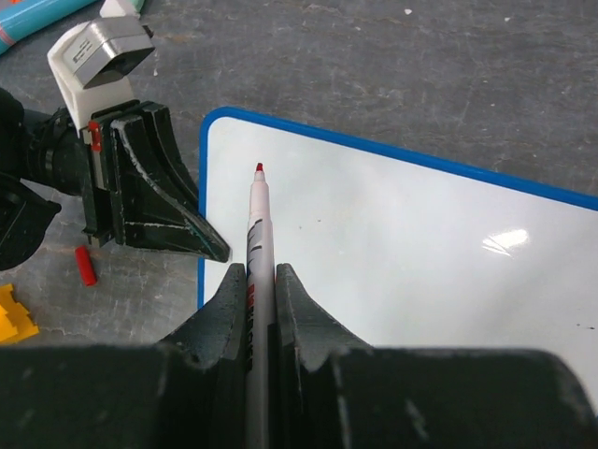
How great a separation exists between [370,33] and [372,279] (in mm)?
289

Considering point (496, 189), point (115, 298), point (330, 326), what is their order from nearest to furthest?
1. point (330, 326)
2. point (496, 189)
3. point (115, 298)

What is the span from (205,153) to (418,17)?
0.308 meters

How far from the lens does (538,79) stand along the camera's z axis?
409 millimetres

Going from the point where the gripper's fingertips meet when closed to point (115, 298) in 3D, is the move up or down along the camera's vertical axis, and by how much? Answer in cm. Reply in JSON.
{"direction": "down", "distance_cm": 5.9}

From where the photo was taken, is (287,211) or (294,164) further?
(287,211)

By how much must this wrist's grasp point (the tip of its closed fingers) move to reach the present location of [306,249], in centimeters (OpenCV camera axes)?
(1.7, 0.0, 13.5)

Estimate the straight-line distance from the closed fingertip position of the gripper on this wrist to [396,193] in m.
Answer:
0.122

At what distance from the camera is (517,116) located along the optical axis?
403 mm

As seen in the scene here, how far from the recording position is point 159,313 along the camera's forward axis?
0.394m

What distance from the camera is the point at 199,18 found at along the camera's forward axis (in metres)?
0.466

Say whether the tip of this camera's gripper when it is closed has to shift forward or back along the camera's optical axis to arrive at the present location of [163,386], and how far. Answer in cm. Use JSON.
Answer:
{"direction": "back", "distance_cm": 11.2}

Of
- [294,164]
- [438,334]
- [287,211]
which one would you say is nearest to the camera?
[294,164]

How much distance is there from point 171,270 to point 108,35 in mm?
239

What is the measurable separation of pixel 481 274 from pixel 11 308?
0.437 m

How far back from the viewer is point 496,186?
0.733 ft

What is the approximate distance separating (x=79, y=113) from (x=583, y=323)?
0.330 meters

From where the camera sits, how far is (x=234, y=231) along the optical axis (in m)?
0.290

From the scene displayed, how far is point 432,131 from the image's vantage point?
0.408 metres

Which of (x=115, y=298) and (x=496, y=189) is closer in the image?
(x=496, y=189)

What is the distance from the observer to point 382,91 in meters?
0.422

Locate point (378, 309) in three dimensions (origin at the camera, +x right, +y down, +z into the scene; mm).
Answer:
(57, 61, 296)

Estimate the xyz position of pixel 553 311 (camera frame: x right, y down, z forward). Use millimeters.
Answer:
(151, 52, 251)

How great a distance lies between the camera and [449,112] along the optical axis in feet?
1.346

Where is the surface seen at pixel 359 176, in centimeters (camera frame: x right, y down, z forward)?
(3.5, -2.9, 24.3)

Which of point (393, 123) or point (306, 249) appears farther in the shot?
point (393, 123)

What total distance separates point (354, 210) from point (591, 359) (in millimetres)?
169
